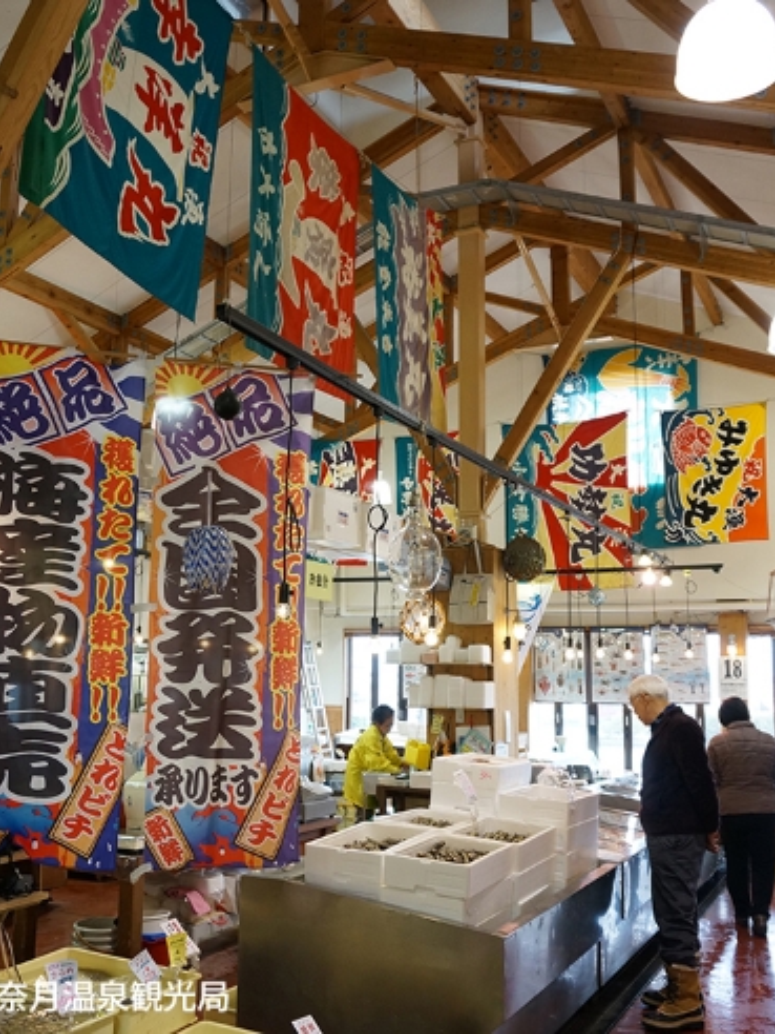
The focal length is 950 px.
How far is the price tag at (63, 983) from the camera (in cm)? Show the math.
Endpoints: (61, 960), (61, 1014)
Physical size ≈ 18.6 cm
Size in the image = 1014 - 960 = 54 px
Distance from the camera = focal length * physical size / size in the image = 950 * 18.6 / 54 = 327.2 cm
